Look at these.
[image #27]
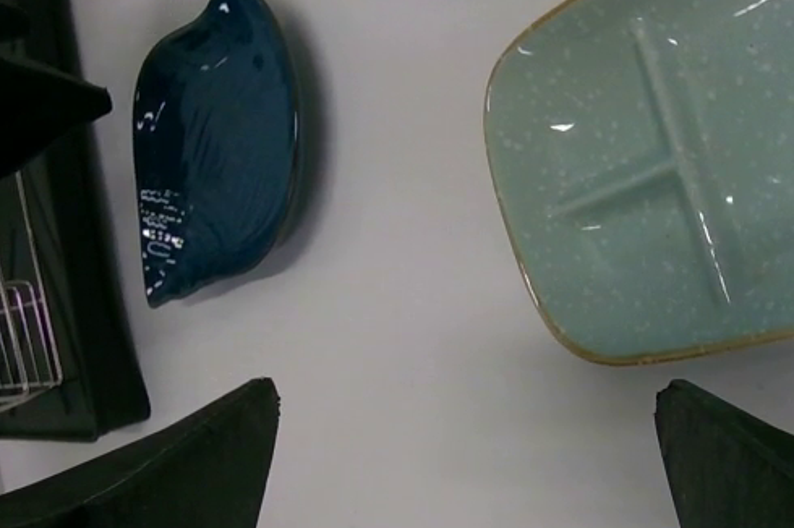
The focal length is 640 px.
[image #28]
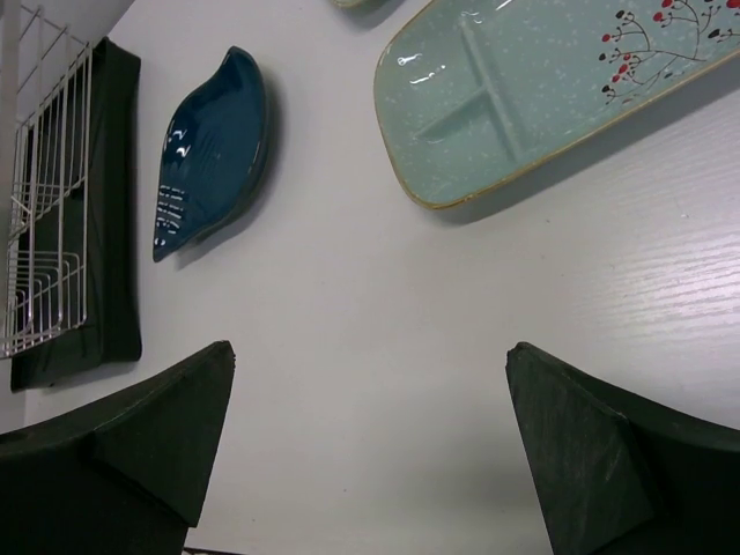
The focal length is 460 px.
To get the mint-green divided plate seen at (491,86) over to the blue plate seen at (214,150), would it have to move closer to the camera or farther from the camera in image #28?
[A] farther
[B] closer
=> A
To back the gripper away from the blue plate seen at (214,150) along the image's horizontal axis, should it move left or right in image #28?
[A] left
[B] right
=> B
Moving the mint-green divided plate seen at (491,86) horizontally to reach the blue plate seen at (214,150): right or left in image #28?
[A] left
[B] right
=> A
